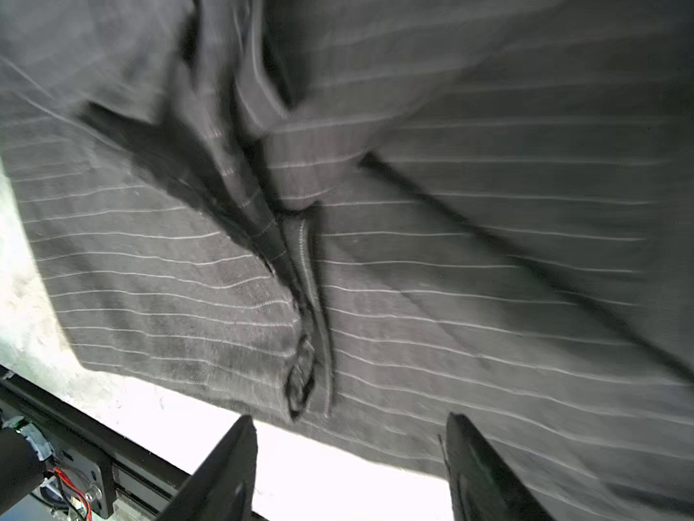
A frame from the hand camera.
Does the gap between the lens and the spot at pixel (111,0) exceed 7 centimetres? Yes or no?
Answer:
yes
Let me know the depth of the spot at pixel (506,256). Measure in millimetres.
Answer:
121 millimetres
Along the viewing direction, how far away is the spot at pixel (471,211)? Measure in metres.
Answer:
0.119 metres
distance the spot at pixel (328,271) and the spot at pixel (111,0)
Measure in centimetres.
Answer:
13.7 centimetres
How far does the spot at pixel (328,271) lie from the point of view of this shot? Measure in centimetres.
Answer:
14.7 centimetres
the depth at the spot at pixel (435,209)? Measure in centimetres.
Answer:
12.2 centimetres
